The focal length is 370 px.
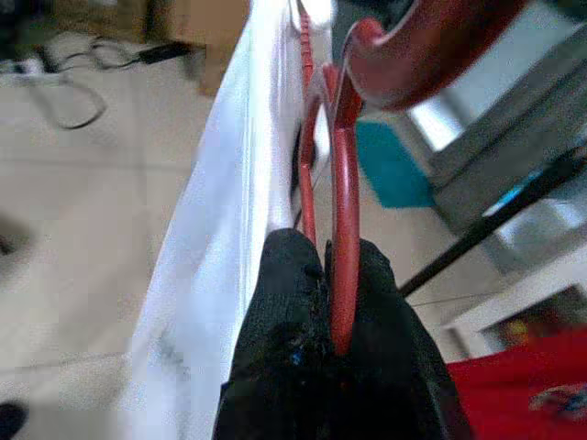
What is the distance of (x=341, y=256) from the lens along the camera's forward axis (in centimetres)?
6.6

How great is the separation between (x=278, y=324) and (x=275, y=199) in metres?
0.060

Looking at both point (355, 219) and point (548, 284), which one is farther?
point (548, 284)

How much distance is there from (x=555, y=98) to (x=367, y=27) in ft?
3.980

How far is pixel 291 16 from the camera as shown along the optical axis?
169mm

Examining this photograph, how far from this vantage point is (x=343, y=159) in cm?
7.0

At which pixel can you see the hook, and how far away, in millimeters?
[413,55], 62 millimeters

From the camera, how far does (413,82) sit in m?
0.063

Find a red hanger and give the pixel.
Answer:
[344,184]

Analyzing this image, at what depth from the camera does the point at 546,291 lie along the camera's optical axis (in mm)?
869

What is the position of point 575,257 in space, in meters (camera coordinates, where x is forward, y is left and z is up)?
(0.813, -0.619, -0.090)

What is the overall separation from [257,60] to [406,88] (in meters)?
0.098

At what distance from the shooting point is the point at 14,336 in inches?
28.68

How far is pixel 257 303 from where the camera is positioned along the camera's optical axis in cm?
6.5

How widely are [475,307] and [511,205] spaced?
2.111 ft

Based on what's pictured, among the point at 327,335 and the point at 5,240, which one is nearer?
the point at 327,335

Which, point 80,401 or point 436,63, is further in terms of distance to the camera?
point 80,401

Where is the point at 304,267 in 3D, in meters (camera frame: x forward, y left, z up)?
(0.071, -0.002, -0.010)

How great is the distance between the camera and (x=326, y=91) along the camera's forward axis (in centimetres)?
8.8
